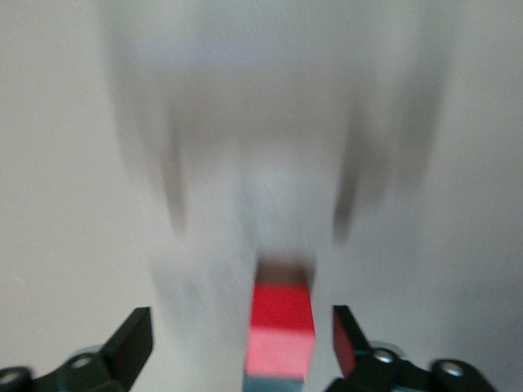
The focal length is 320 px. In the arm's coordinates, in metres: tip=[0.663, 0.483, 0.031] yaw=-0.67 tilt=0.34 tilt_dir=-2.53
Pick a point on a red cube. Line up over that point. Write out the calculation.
Red cube: at (282, 322)
Going straight down, the gripper lands at: (252, 262)
Offset right in the picture ≈ 0.021 m
Offset up in the picture ≈ -0.013 m
Picture right, in the arm's axes = (cos(yaw), sin(yaw)) = (cos(-0.67), sin(-0.67)) = (0.784, -0.621)
Picture up, in the arm's axes = (-sin(yaw), cos(yaw)) = (0.621, 0.784)
Move = offset right × picture right + offset up × picture up = 0.021 × (0.784, -0.621) + (-0.013) × (0.621, 0.784) = (0.008, -0.023) m
New position = tip + move = (0.663, 0.483) + (0.008, -0.023) = (0.671, 0.460) m
Distance to move = √(0.008² + (-0.023)²) = 0.024 m
Lined up to begin with (within 0.02 m)? 0.024 ≥ 0.02, so no
